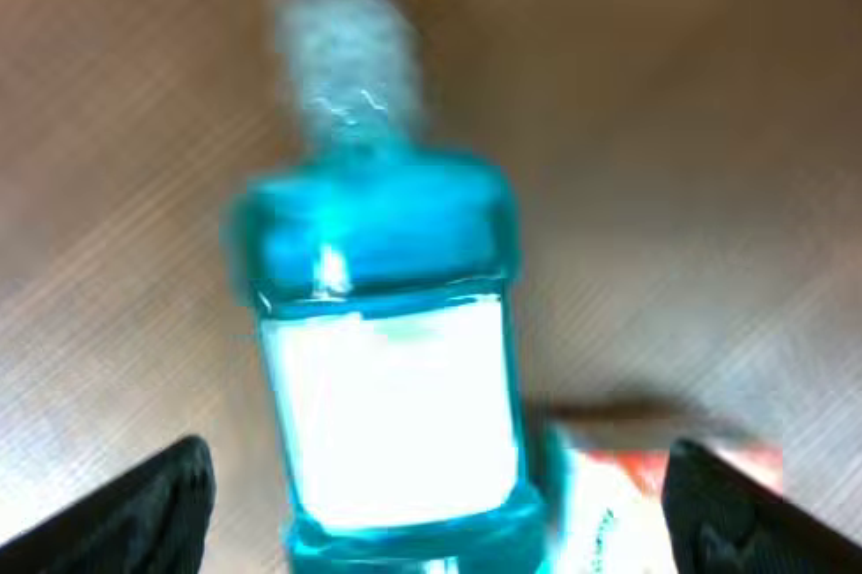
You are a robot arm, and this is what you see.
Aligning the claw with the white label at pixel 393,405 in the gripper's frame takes 1.2 cm to the left and 2.5 cm down.
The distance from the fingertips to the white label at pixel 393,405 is 5.4 cm.
